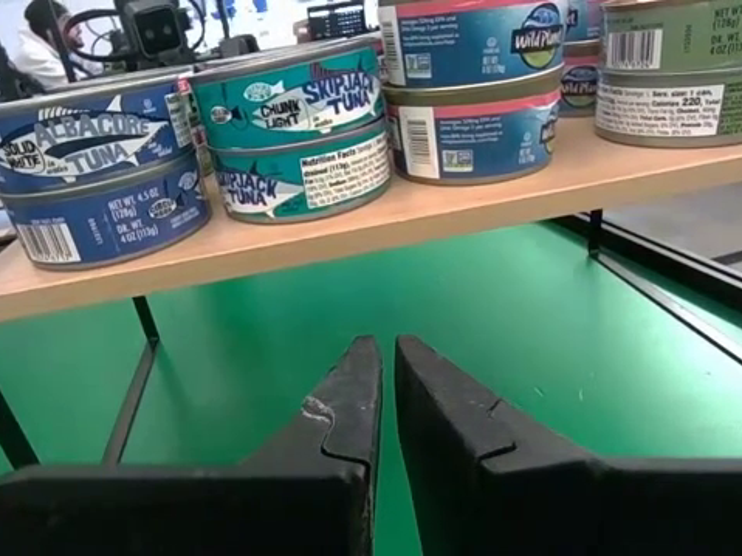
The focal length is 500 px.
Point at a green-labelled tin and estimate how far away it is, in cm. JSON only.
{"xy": [668, 36], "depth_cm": 22.3}
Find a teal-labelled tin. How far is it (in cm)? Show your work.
Location: (279, 99)
Edge pixels: (201, 120), (378, 74)
Apparent size = √((378 − 201)² + (120 − 74)²) = 183 px
True size ≈ 7.9 cm
Distance from the camera = focal length × true size ÷ apparent size = 500 × 7.9 ÷ 183 = 21.6 cm
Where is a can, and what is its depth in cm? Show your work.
Location: (307, 180)
Edge pixels: (221, 192), (388, 161)
Apparent size = √((388 − 221)² + (192 − 161)²) = 170 px
True size ≈ 7.9 cm
Distance from the camera = focal length × true size ÷ apparent size = 500 × 7.9 ÷ 170 = 23.2 cm
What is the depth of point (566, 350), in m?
0.344
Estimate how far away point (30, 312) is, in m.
0.203
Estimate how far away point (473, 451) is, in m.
0.061
